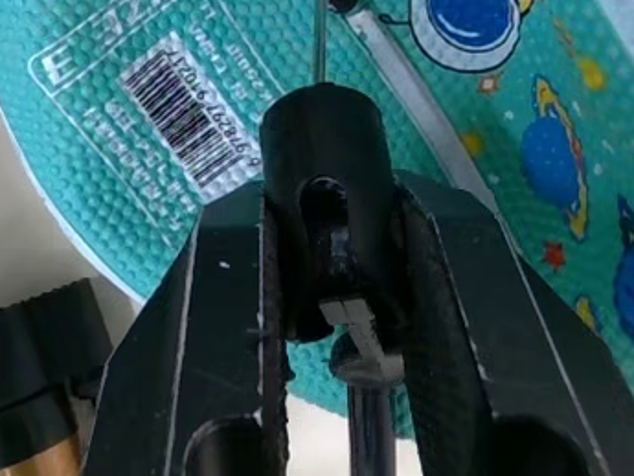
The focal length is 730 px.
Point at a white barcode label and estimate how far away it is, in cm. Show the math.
Position in the image: (215, 151)
Endpoints: (164, 138), (221, 98)
Size in the image = sqrt((221 - 164)^2 + (138 - 98)^2) = 70 px
Actual size: about 1.3 cm
Distance from the camera = focal length * actual size / size in the image = 730 * 1.3 / 70 = 13.6 cm
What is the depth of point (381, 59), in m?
0.13
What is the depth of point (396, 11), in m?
0.13
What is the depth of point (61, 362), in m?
0.21
